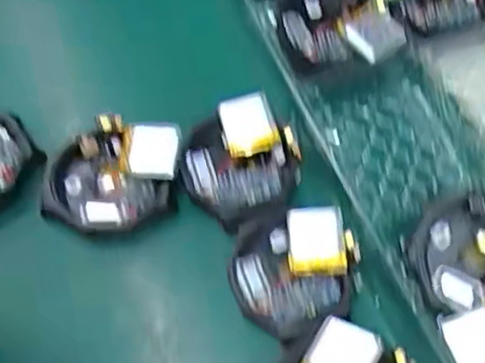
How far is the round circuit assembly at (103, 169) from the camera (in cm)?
26.0
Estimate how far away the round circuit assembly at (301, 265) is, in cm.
23.9
